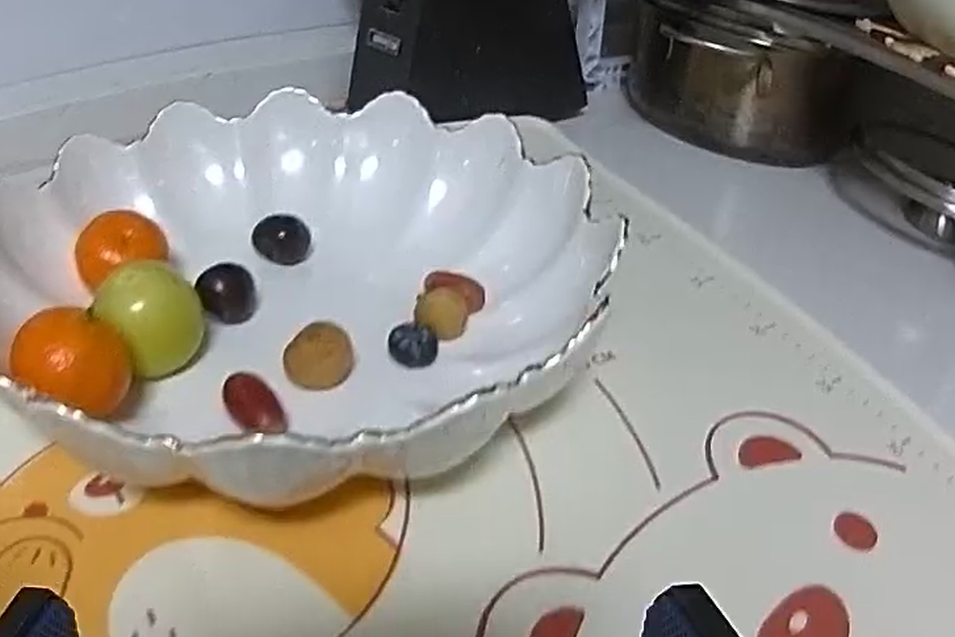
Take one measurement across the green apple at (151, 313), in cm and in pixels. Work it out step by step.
Physical size: about 4.9 cm
Opposite edges: (118, 268), (189, 363)
Apparent size = sqrt((189 - 118)^2 + (363 - 268)^2) = 119 px
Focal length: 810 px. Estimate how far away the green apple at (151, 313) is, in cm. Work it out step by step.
Depth = focal length * physical size / apparent size = 810 * 4.9 / 119 = 33.4 cm
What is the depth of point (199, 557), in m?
0.28
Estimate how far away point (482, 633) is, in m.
0.25
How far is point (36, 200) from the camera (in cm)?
37.6
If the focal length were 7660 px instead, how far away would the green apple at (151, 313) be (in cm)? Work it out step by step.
Depth = focal length * physical size / apparent size = 7660 * 4.9 / 119 = 315.4 cm
